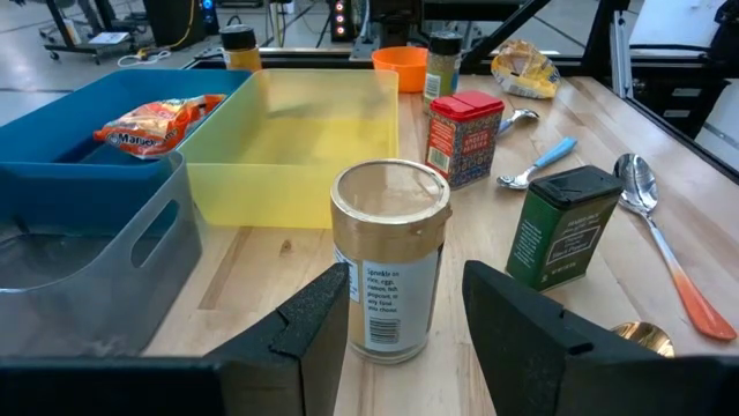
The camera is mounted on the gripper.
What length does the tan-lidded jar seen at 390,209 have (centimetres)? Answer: 12.2 centimetres
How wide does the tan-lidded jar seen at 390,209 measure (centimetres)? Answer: 4.9 centimetres
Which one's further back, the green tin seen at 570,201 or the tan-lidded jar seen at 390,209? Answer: the green tin
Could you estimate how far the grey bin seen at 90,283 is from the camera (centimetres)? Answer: 18.5 centimetres
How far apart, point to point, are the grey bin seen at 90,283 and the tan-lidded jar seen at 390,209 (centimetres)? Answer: 15.4 centimetres
